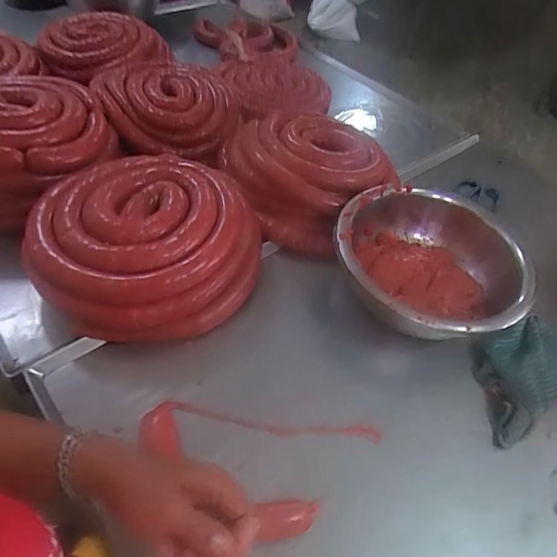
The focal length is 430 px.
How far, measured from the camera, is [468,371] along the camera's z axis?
61.1 centimetres

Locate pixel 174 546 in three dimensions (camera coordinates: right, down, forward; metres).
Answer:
(-0.075, 0.193, 0.307)

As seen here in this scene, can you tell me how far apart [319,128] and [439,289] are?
380 mm

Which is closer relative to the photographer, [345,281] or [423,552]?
[423,552]

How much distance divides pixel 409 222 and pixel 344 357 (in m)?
0.269

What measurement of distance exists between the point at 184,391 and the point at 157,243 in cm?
20.0

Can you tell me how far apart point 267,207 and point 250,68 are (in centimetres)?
66.7

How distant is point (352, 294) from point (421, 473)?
0.269m

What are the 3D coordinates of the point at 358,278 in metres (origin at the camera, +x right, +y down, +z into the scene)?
(0.110, 0.000, 0.584)

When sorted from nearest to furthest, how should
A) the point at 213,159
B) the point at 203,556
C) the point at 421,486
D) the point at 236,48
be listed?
the point at 203,556
the point at 421,486
the point at 213,159
the point at 236,48

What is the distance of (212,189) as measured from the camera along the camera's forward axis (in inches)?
26.12

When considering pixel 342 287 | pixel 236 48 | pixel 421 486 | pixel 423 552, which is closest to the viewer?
pixel 423 552

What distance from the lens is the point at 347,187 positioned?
0.739m

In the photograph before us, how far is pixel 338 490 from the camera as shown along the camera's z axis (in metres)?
0.494

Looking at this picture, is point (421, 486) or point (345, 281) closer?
point (421, 486)

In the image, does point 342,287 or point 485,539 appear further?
point 342,287

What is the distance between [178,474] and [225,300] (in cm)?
32.5

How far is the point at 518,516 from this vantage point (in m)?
0.502

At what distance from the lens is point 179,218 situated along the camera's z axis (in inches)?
24.30

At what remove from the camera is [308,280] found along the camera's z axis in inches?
27.85

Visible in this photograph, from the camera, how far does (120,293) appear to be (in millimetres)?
551

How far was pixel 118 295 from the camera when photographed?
1.805 ft

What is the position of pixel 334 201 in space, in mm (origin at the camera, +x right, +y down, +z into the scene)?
(99, -135, 744)
